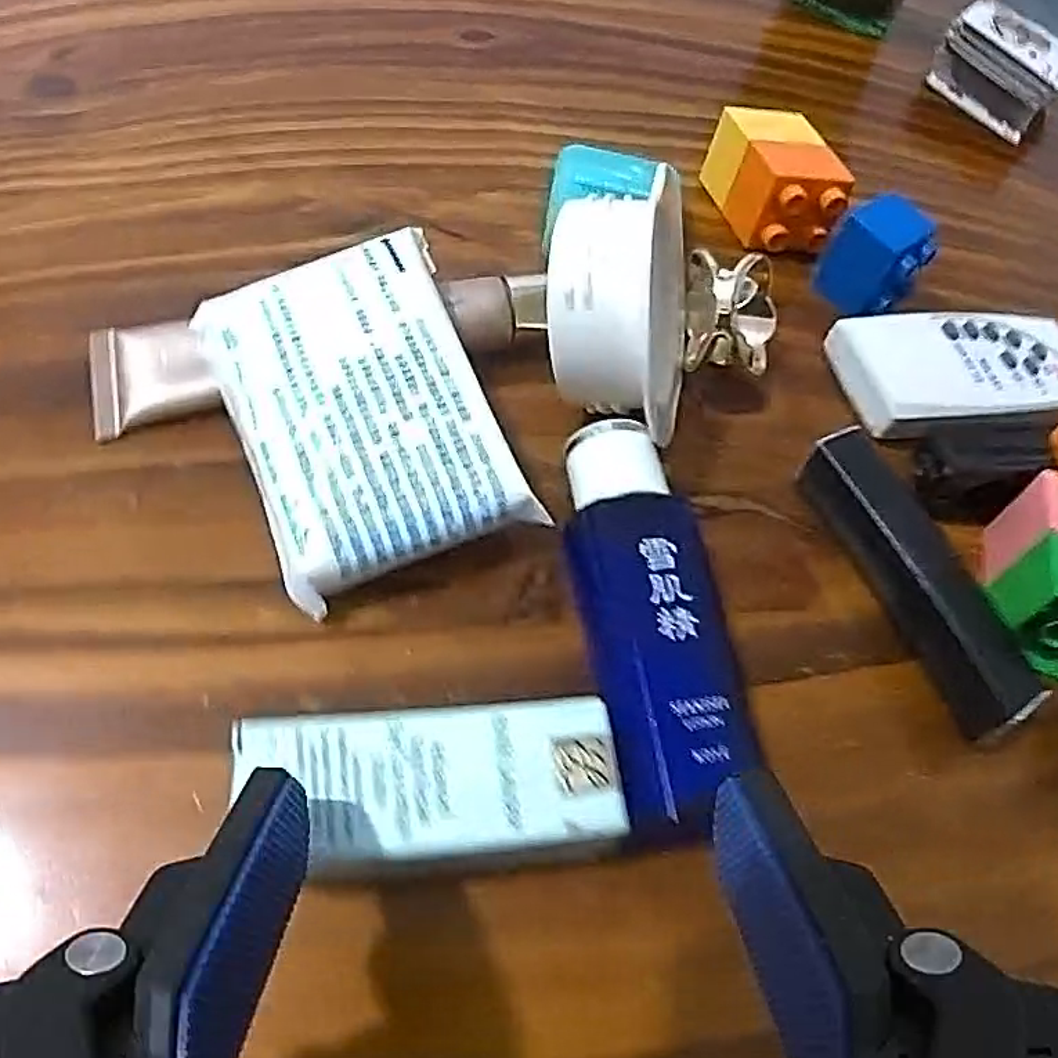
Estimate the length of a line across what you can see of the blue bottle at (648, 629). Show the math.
Real size ≈ 2.7 cm
Edge pixels: (587, 645), (722, 611)
Size in the image = √((722 − 587)² + (645 − 611)²) = 139 px
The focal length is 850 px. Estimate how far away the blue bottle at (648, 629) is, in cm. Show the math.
Distance = focal length × real size / size in the image = 850 × 2.7 / 139 = 16.5 cm
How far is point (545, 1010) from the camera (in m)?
0.140
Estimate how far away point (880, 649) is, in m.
0.186
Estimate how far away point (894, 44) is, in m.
0.380
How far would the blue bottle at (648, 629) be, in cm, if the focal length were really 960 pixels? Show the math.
Distance = focal length × real size / size in the image = 960 × 2.7 / 139 = 18.6 cm
